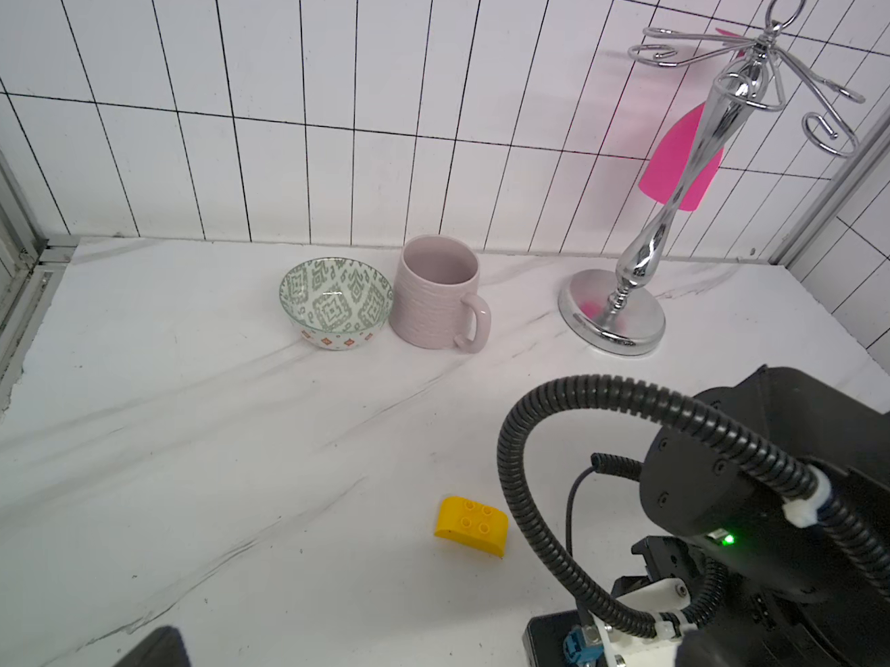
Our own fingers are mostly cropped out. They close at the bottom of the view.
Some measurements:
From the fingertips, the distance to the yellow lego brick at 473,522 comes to 30.0 centimetres.
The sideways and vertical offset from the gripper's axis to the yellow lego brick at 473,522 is 3.3 centimetres right and 17.9 centimetres down.
